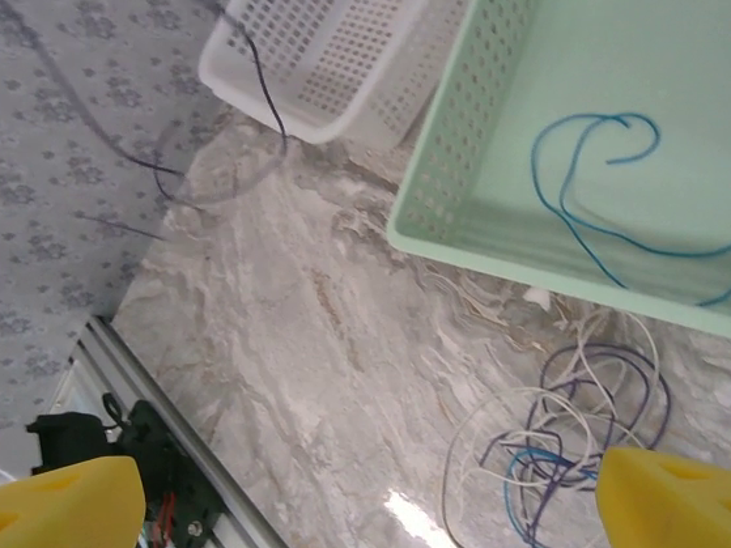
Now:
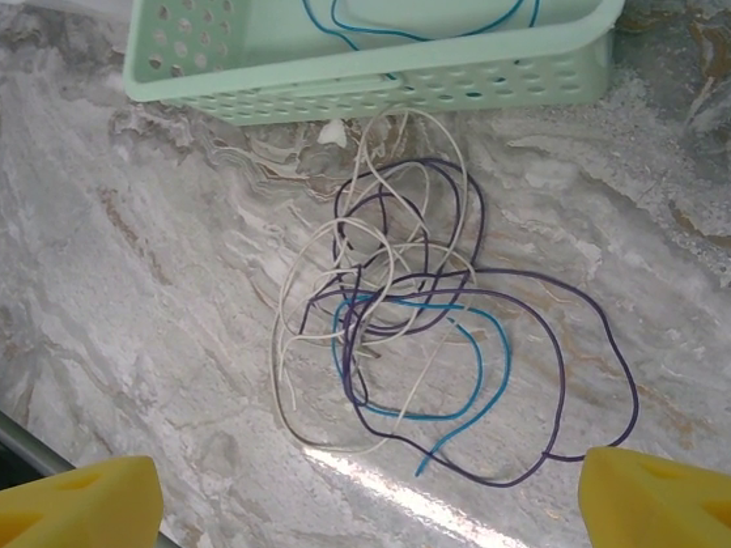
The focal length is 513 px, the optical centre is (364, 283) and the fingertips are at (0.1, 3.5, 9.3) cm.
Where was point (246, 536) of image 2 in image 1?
out of view
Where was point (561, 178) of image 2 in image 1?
out of view
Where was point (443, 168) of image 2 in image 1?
[638, 363]
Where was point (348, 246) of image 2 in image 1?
[545, 412]
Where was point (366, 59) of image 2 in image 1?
[593, 289]
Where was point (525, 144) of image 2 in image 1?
[719, 364]
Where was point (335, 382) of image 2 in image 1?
[498, 506]
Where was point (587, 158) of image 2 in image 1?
out of view
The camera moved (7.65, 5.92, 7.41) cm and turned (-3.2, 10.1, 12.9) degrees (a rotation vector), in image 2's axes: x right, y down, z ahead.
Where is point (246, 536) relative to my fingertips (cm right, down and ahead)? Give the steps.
Match in image 1: out of view, so can't triangulate
Depth ≈ 31.8 cm
Right of the camera ≈ -7.4 cm
Down from the camera ≈ 15.9 cm
From the fingertips = (right, down, depth) − fingertips = (-7.4, 15.9, 31.8) − (0.1, 3.5, 9.3) = (-7.5, 12.4, 22.5) cm
Between the fingers? no
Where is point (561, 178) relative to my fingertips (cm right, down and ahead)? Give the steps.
Match in image 1: out of view, so can't triangulate
Depth ≈ 24.9 cm
Right of the camera = (x − centre x) × depth ÷ focal length = (561 − 364) × 24.9 ÷ 513 = 9.6 cm
Down from the camera = (y − centre y) × depth ÷ focal length = (178 − 283) × 24.9 ÷ 513 = -5.1 cm
From the fingertips = (right, down, depth) − fingertips = (9.6, -5.1, 24.9) − (0.1, 3.5, 9.3) = (9.5, -8.6, 15.6) cm
Between the fingers? no
